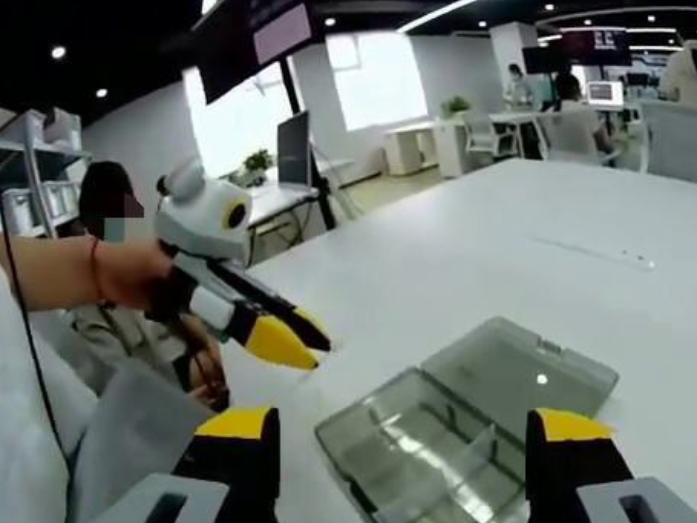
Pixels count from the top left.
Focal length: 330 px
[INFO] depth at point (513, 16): 13.1 ft
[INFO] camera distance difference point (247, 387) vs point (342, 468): 0.6 ft
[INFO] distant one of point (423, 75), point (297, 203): point (423, 75)
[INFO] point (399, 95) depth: 16.6 ft
